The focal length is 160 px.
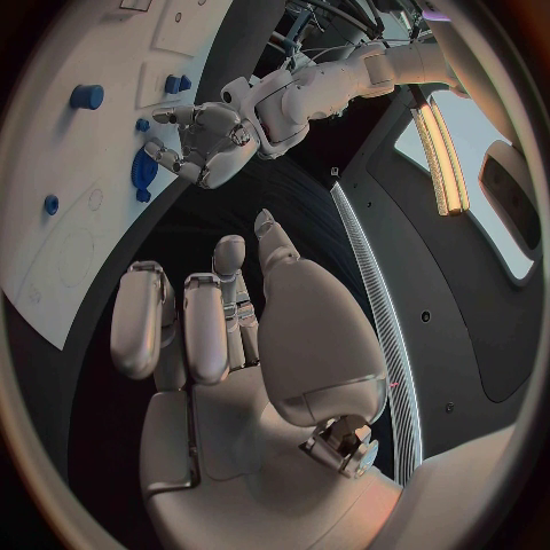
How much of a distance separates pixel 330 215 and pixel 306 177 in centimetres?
74.8

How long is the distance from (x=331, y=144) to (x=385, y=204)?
1.463 meters

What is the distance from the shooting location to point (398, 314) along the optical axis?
122.0 cm

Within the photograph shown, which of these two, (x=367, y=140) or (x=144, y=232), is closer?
(x=144, y=232)

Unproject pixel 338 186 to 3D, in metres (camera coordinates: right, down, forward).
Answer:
(1.349, -1.397, 2.704)

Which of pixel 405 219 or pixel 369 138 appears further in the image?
pixel 369 138

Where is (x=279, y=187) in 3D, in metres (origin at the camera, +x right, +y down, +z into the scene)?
(0.094, -0.777, 1.623)

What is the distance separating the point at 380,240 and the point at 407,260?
1.477 ft

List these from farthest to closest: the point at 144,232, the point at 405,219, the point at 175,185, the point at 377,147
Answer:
the point at 377,147
the point at 405,219
the point at 175,185
the point at 144,232

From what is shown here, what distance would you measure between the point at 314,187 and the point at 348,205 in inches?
25.16

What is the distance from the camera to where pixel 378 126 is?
1.905 meters

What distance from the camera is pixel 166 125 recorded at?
0.609 feet

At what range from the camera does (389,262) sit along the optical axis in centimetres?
145.6

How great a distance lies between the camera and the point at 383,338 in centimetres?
129.0

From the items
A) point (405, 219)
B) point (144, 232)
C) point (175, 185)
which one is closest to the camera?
point (144, 232)

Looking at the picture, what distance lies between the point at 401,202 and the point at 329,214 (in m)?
1.033

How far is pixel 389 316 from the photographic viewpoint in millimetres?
1312

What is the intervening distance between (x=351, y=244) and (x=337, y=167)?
1.429 meters

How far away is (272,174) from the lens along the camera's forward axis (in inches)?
66.49

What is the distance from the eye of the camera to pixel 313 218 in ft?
5.749

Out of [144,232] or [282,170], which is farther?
[282,170]

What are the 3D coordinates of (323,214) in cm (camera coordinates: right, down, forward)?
(73.3, -65.5, 199.9)

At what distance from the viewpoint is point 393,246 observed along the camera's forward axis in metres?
1.432
